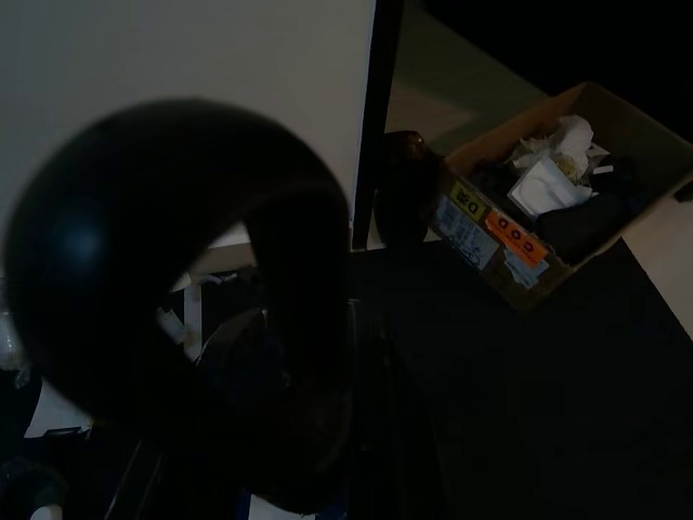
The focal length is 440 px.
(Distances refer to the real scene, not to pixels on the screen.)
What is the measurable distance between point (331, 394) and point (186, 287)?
2.383ft

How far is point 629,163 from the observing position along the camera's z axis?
850 mm

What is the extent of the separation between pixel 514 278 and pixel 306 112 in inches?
16.83

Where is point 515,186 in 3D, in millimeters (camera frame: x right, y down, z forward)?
(279, -112, 711)

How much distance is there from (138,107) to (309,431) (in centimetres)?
5.4

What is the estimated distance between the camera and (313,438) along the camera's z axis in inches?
2.70

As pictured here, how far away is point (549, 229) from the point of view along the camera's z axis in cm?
69.6

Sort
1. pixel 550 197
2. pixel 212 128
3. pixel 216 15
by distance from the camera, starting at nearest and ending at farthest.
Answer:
pixel 212 128 < pixel 216 15 < pixel 550 197

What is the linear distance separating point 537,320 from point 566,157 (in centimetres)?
29.0

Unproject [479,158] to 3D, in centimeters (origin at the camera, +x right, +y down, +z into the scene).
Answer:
(24.3, -17.5, 79.1)

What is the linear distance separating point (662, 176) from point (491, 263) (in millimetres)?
403

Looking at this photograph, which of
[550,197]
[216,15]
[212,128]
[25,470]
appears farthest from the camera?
[550,197]

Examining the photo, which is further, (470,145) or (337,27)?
(470,145)

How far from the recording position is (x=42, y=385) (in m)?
0.64

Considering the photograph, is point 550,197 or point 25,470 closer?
point 25,470

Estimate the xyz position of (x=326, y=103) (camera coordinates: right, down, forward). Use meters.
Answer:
(-0.024, -0.195, 0.560)

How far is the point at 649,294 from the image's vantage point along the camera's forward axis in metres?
0.79

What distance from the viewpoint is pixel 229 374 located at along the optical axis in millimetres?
71

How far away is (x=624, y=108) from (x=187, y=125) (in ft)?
3.28

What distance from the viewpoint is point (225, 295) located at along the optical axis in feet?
2.45

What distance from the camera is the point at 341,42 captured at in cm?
49.1

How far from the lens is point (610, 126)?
0.86m

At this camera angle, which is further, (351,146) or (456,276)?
(456,276)
